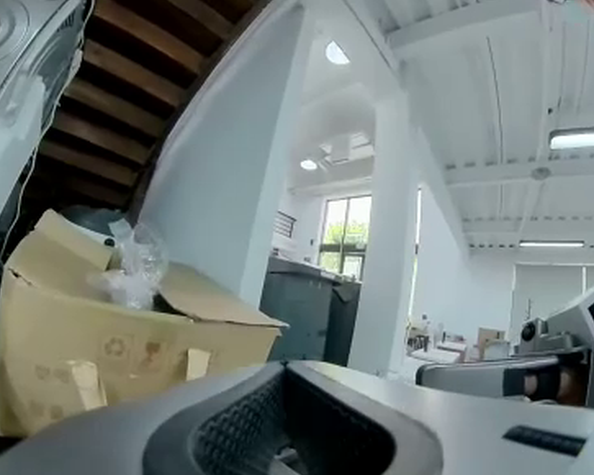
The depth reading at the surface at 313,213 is 4.2 m.
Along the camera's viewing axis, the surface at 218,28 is 1.2 m out.
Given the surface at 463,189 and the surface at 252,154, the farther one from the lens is the surface at 463,189.
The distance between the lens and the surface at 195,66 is 1.3 m.
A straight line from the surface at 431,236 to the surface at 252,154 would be 5.3 m long.
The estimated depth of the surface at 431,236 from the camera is 5.2 m.
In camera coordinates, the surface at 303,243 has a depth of 4.1 m.
